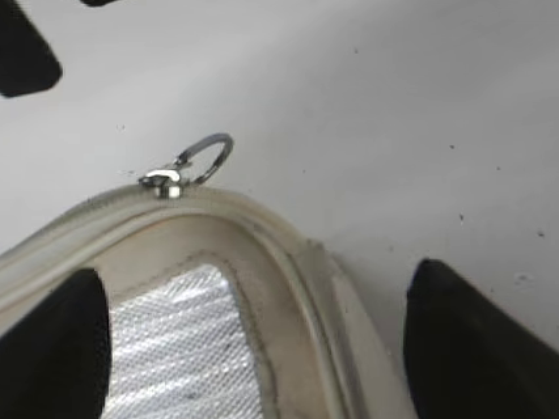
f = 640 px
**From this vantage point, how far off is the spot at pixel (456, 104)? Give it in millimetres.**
Close to 271 mm.

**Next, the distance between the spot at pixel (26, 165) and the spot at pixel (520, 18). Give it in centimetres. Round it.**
Roughly 23 cm.

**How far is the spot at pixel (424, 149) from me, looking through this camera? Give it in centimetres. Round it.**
The spot at pixel (424, 149) sits about 27 cm away.

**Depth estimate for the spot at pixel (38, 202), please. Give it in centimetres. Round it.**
It's 30 cm away.

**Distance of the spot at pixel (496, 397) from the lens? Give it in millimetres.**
83 mm from the camera.

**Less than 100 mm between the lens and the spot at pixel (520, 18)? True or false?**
false

